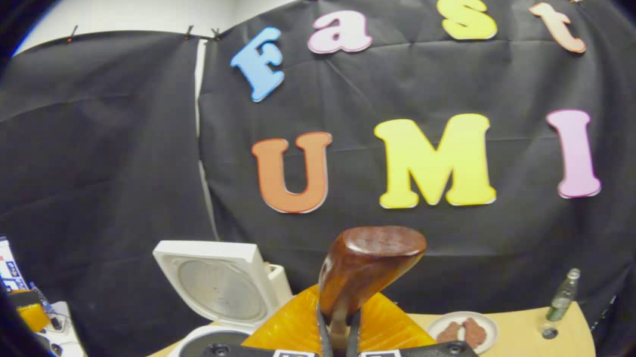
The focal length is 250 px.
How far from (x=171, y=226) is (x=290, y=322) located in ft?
3.03

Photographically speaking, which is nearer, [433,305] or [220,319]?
[220,319]

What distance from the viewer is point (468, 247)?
611mm

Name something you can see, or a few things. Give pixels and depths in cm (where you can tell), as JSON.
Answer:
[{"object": "rice cooker", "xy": [212, 305]}, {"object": "wooden spoon", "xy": [363, 268], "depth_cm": 7.3}, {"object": "plate", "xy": [460, 318], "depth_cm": 49.3}]

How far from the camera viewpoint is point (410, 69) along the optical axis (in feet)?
2.33

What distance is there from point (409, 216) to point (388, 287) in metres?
0.29

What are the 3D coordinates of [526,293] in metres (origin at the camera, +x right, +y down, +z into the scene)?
(0.702, 0.436, 0.490)

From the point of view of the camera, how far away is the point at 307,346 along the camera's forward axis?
0.242 feet

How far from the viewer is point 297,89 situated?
0.84 meters

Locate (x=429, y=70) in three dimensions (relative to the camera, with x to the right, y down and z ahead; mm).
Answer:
(368, -424, 683)

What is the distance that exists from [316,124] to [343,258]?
0.78m

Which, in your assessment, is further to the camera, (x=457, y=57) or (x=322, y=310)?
(x=457, y=57)

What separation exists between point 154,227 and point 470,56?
1.39 meters

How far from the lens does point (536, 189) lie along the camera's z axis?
0.51 m

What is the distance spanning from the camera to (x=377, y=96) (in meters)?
0.75

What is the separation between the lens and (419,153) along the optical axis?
0.70 m

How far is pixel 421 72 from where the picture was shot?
695 mm

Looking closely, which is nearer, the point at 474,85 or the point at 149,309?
the point at 474,85
